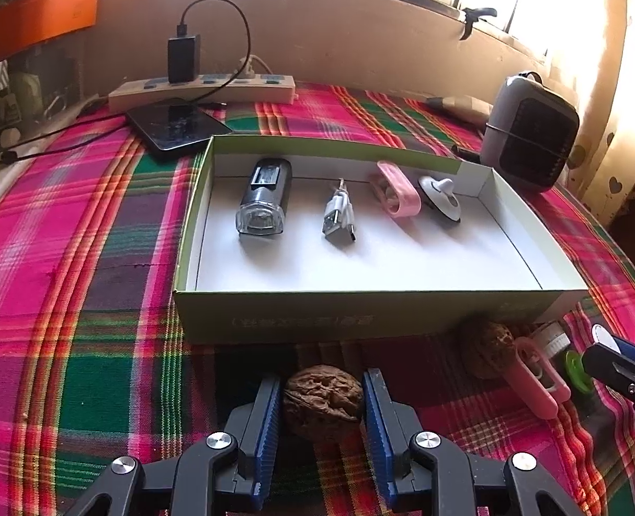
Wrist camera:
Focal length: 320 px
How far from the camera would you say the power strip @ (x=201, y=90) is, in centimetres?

Depth: 35.6 centimetres.

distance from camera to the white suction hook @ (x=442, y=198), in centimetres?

22.6 centimetres from the camera.

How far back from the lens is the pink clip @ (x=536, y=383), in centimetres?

Roughly 12.6 centimetres.

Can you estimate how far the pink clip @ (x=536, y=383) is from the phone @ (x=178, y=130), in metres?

Around 0.342 metres.

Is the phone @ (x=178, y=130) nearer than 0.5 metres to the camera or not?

yes

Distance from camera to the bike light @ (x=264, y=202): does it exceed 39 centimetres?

no

